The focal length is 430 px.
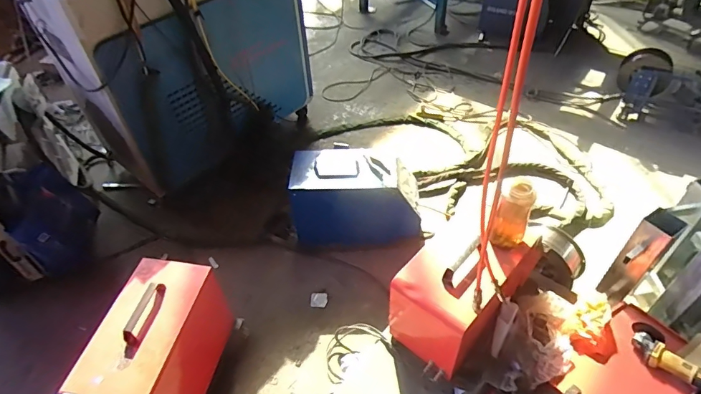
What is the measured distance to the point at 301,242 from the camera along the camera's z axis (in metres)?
1.798

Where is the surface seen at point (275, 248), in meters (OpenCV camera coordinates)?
(-0.319, 0.221, 1.843)

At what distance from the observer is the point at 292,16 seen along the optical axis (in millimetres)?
1934

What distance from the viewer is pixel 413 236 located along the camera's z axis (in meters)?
1.743

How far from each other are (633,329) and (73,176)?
7.497 feet

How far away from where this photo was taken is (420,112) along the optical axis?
2364mm

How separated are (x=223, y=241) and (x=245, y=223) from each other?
14.9 centimetres

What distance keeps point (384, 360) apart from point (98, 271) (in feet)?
4.349

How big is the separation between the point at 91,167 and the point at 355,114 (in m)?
1.417

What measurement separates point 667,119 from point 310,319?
210.2 cm

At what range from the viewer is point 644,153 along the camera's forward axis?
7.306ft

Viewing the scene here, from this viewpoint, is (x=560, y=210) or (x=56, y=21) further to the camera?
(x=560, y=210)

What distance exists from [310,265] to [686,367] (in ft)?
4.220

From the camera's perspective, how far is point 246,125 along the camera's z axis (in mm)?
2070

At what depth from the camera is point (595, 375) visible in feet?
4.193

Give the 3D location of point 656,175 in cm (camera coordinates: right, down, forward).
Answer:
(144.9, -10.0, 205.0)

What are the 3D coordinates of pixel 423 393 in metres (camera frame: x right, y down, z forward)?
(0.223, 0.598, 1.315)

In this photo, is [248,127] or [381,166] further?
[248,127]

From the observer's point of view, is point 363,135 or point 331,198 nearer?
point 331,198

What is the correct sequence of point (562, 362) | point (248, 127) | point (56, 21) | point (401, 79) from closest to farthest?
1. point (562, 362)
2. point (56, 21)
3. point (248, 127)
4. point (401, 79)

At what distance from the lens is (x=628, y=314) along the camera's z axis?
144.6cm

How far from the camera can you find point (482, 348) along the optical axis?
134.5cm

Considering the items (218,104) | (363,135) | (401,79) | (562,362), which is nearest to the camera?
(562,362)
